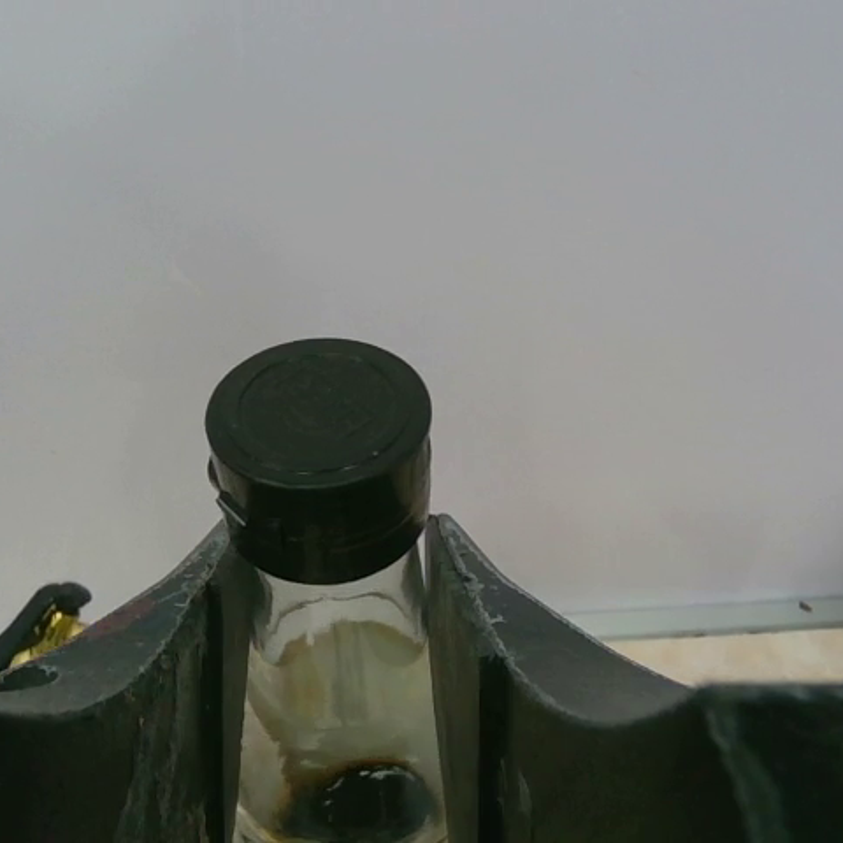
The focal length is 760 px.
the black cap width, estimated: 2.9 centimetres
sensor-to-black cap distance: 10.3 centimetres
